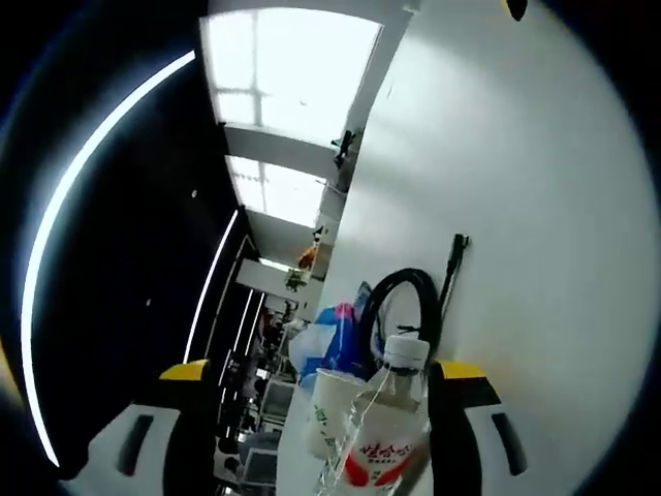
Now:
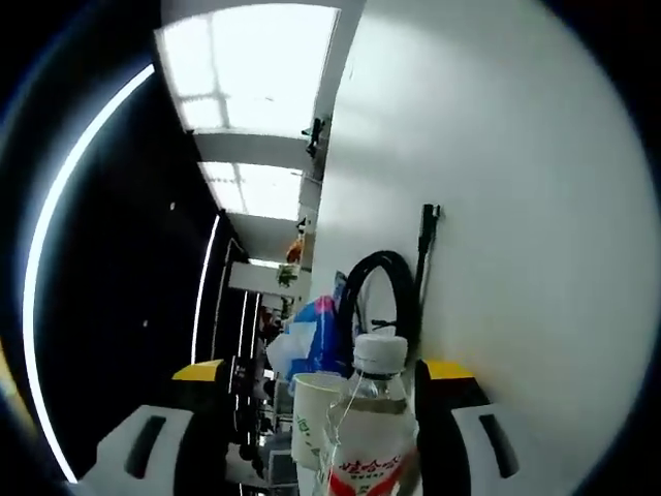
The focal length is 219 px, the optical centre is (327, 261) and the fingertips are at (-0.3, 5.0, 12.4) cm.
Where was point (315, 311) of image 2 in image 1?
[335, 316]
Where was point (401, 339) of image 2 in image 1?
[425, 342]
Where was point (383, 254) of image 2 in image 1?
[413, 271]
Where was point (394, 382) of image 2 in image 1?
[415, 379]
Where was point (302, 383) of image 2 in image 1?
[326, 375]
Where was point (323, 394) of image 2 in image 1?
[348, 385]
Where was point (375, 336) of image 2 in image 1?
[403, 337]
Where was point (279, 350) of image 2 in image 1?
[297, 347]
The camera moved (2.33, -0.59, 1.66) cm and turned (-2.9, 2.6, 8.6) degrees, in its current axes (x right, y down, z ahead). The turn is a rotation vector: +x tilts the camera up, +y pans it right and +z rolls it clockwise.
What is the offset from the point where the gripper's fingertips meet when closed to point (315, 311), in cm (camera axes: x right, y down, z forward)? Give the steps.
In image 1: (335, 316)
Lens distortion: small
Corrected for the turn = (335, 316) rotated by (2.9, -2.6, -8.6) degrees = (332, 303)
Shift in x = 332 - 315 = 17 px
Pixels from centre = 332 - 327 = 5 px
Depth = (focal length * move right - pixels from centre * move ahead) / shift = (219 * 2.33 - 5 * 1.66) / 17 = (510.27 - 8.3) / 17 = 501.97 / 17 = 29.5 cm
Right of the camera ~ -1.7 cm
Down from the camera ~ 6.9 cm
Offset = (right, down, depth) - fingertips = (-1.7, 6.9, 29.5) - (-0.3, 5.0, 12.4) = (-1.4, 1.9, 17.1) cm
Between the fingers? no
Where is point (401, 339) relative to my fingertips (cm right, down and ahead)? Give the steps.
In image 1: (425, 342)
Lens distortion: too large to triangulate
Depth ~ 13.4 cm
Right of the camera ~ 4.9 cm
Down from the camera ~ 5.2 cm
Offset = (right, down, depth) - fingertips = (4.9, 5.2, 13.4) - (-0.3, 5.0, 12.4) = (5.2, 0.2, 1.0) cm
Between the fingers? no
